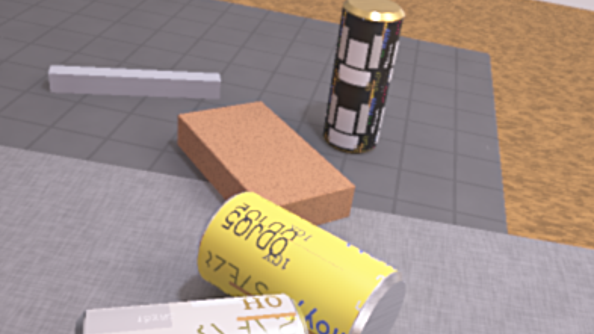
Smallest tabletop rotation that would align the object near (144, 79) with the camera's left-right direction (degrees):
9 deg
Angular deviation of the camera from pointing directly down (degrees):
59 deg
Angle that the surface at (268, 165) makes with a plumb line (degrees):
90 deg
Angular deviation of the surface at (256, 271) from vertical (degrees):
27 deg
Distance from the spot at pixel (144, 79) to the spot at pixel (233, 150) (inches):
6.8 in
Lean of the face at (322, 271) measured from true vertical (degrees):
62 deg
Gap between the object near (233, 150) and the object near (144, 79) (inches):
2.9 in
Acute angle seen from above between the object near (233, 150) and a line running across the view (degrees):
58 deg
